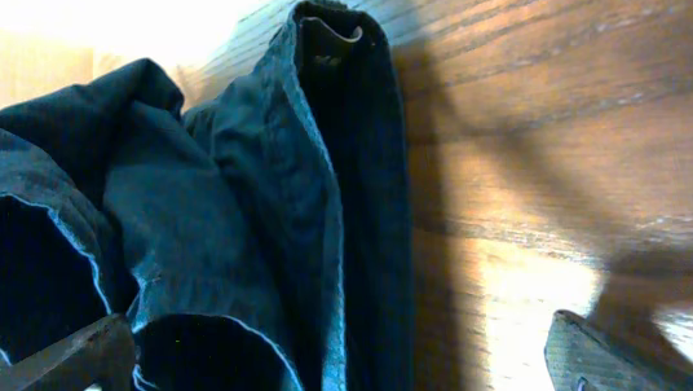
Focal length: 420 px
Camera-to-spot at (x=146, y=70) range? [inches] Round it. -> ~10 inches
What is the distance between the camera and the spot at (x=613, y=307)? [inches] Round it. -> ~4 inches
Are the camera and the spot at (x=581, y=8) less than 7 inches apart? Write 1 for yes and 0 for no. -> 1
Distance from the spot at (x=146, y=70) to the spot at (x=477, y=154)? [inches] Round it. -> ~8 inches
